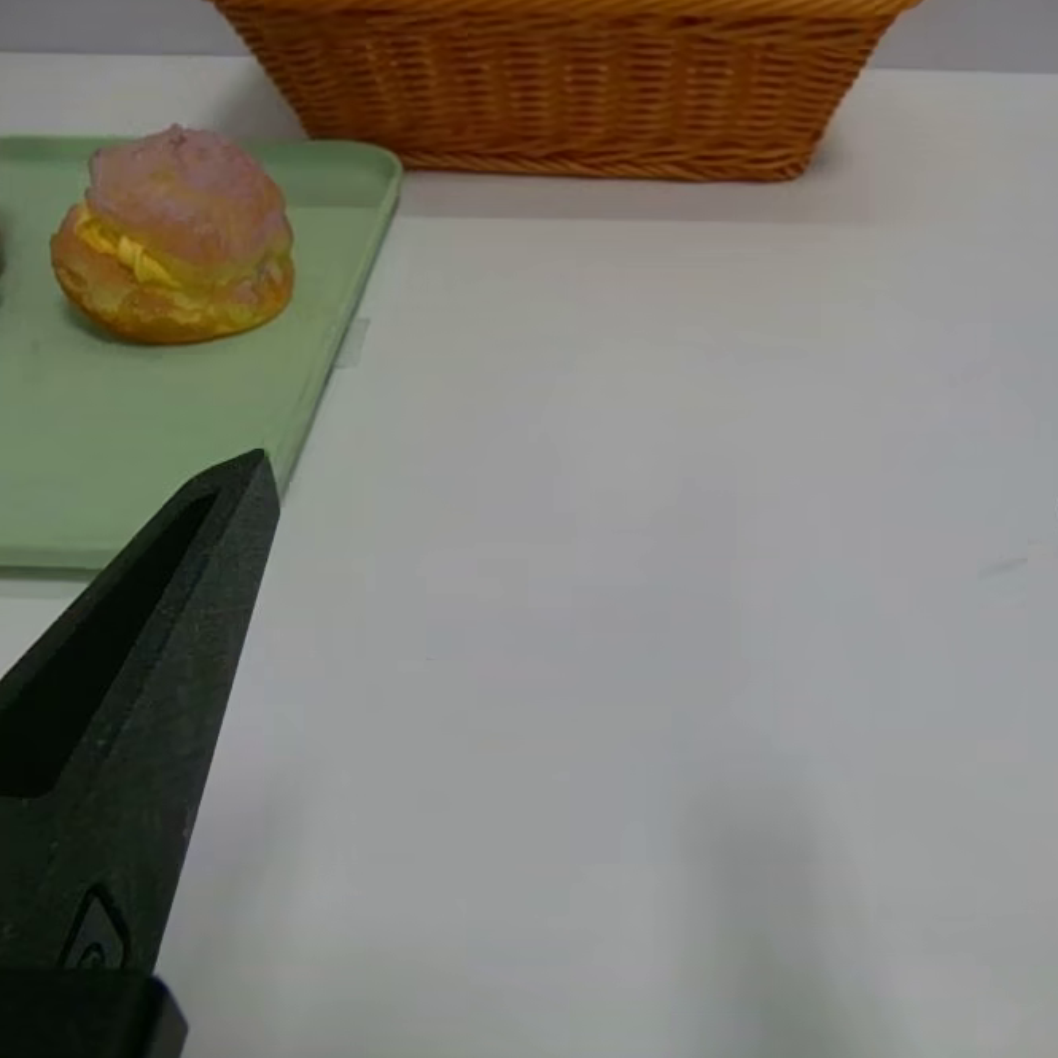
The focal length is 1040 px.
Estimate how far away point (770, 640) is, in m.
0.253
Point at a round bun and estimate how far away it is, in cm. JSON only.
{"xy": [177, 236], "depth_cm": 32.2}
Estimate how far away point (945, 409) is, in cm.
32.7
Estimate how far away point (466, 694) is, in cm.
23.8
